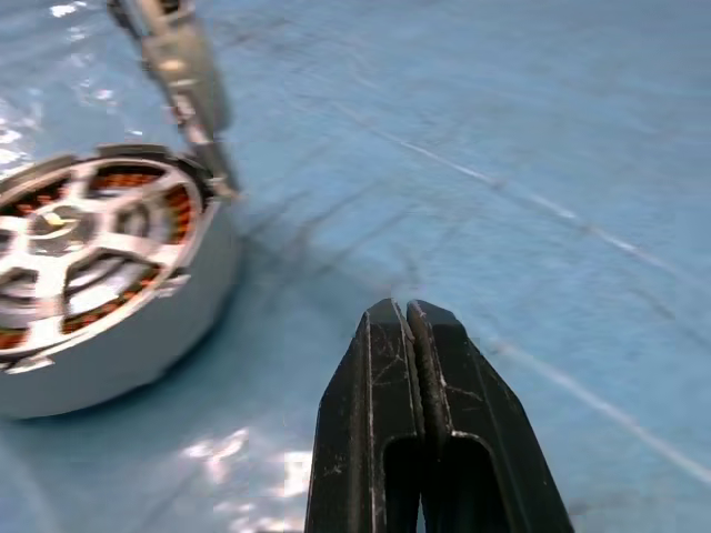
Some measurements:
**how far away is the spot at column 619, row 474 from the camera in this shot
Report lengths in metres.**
0.099 m

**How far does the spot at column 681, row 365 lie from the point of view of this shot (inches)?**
4.5 in

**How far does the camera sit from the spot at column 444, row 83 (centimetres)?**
22.9 cm

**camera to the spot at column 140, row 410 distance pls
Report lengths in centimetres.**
12.3 cm

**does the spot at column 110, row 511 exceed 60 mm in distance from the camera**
yes

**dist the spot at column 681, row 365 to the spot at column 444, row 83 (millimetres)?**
172 mm

